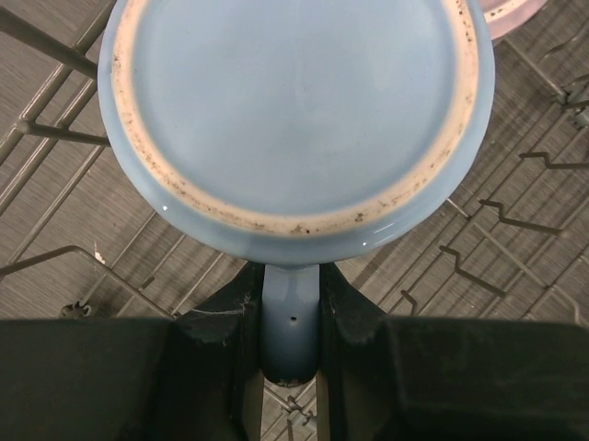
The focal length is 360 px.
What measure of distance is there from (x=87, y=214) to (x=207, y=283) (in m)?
0.108

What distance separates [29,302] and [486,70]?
0.347 metres

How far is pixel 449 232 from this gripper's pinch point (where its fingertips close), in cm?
19.8

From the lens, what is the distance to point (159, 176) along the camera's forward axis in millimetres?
84

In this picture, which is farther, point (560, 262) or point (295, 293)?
point (560, 262)

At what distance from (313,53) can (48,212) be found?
0.906ft

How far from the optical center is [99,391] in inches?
1.20

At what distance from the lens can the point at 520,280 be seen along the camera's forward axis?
1.009ft

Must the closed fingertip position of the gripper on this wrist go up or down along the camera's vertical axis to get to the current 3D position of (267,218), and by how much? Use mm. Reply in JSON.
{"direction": "up", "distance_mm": 18}

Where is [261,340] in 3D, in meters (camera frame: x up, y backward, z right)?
(-0.032, -0.098, -0.009)

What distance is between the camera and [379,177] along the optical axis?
81 mm

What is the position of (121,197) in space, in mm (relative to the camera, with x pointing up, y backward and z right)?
(19, -281, -136)

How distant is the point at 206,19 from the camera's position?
8.7cm

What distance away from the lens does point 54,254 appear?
0.281 meters

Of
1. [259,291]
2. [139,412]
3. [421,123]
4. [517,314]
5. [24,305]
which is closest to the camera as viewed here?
[139,412]

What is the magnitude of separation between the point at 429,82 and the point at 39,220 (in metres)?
0.308

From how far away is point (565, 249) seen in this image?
1.005ft

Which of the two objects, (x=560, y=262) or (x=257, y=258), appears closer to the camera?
(x=257, y=258)

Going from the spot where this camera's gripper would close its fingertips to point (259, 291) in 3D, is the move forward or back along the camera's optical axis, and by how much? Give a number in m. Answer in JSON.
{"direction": "back", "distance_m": 0.044}

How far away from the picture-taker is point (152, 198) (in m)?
0.085

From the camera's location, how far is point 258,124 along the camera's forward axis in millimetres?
84

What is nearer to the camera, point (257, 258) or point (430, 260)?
point (257, 258)

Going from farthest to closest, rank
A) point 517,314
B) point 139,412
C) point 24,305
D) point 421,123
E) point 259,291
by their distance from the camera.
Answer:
point 517,314 → point 24,305 → point 259,291 → point 421,123 → point 139,412

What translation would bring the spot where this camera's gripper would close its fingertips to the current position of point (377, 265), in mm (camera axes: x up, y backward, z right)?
(-20, -150, 71)

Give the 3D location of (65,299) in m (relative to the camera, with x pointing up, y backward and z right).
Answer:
(-0.063, -0.290, -0.187)

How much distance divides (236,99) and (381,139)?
0.035 metres

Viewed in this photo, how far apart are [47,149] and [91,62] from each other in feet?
0.142
